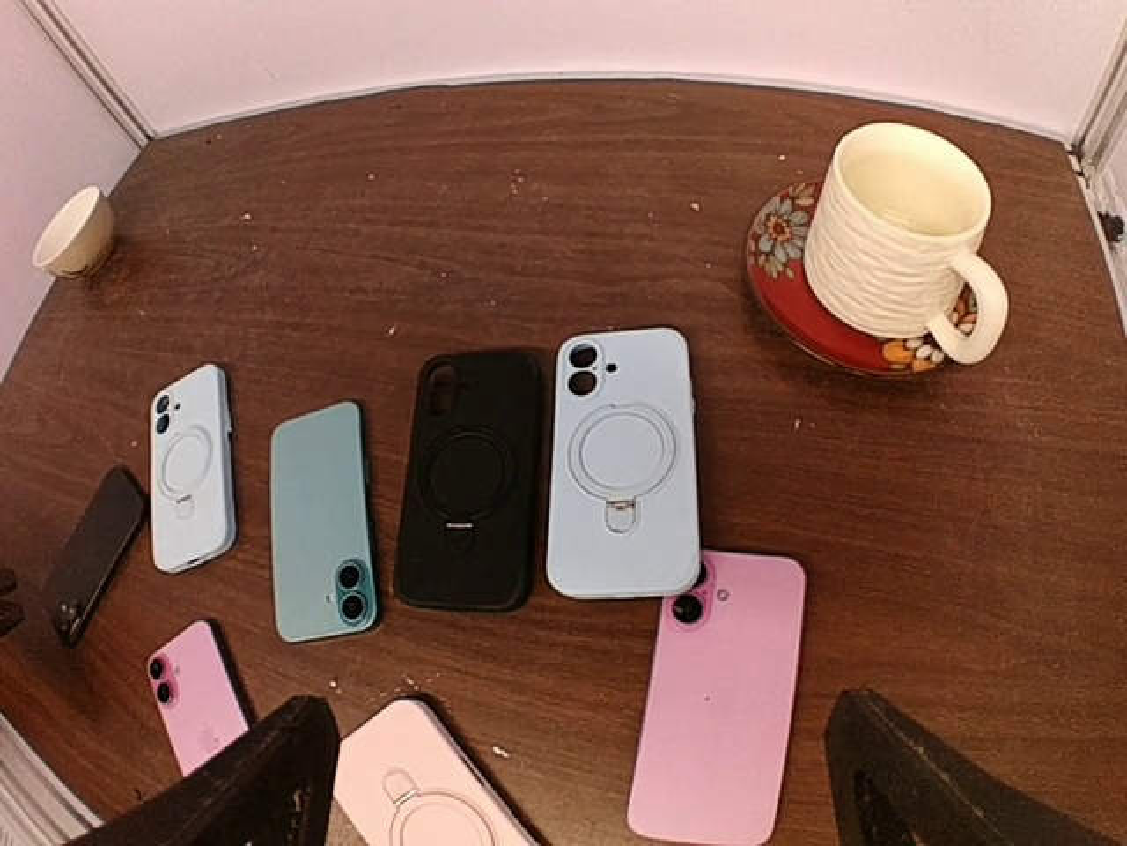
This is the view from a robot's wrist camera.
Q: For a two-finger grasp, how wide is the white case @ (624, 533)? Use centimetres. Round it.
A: Approximately 7 centimetres.
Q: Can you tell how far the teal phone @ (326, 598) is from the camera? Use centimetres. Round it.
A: Approximately 31 centimetres.
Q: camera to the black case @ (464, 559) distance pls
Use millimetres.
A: Approximately 304 millimetres.
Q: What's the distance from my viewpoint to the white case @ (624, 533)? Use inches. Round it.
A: Approximately 11 inches.
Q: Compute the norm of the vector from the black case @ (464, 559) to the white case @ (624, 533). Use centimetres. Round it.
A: Approximately 9 centimetres.
